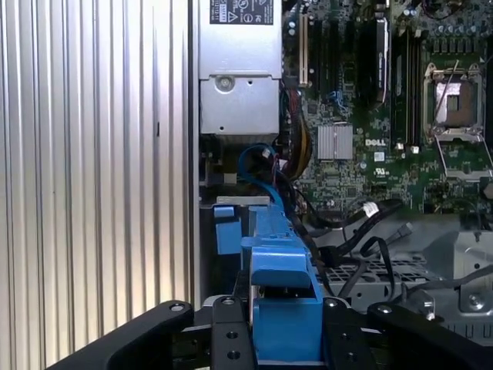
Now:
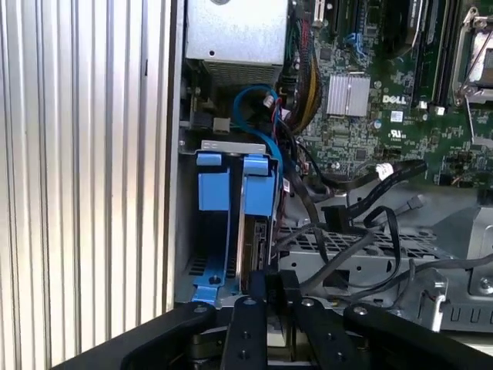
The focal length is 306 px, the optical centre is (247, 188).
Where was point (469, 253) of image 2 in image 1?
[455, 273]
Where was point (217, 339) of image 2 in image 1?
on the gripper
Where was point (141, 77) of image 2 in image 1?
[154, 138]
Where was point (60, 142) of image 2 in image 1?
[84, 199]
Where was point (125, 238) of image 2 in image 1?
[145, 282]
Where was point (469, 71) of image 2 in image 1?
[435, 114]
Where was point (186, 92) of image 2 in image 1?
[201, 156]
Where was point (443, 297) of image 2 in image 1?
[432, 315]
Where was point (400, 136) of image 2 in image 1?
[384, 172]
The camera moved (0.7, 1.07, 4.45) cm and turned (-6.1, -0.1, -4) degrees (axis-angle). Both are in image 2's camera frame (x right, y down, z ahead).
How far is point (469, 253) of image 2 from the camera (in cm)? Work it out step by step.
Match in image 1: (455, 273)
Lens distortion: small
Corrected for the turn = (455, 273) rotated by (6.1, 0.1, 4) degrees = (445, 253)
Shift in x = 445 − 469 = -24 px
Pixels from centre = 445 − 247 = 198 px
Depth = (focal length × move right − pixels from centre × move ahead) ÷ shift = (306 × 0.7 − 198 × 4.45) ÷ (-24) = (214.2 − 881.1) ÷ (-24) = -666.9 ÷ (-24) = 27.8 cm
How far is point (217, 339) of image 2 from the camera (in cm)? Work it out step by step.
Match in image 1: it moves with the camera, so can't triangulate
Depth by eye ≈ 10.0 cm
